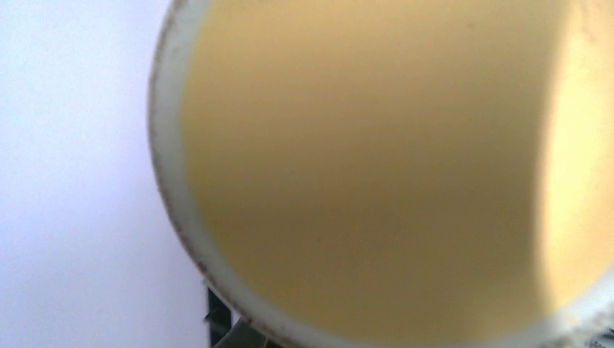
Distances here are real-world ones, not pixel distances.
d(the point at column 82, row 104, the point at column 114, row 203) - 0.090 meters
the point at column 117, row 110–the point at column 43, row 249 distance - 0.130 meters
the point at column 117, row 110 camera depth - 0.286 meters
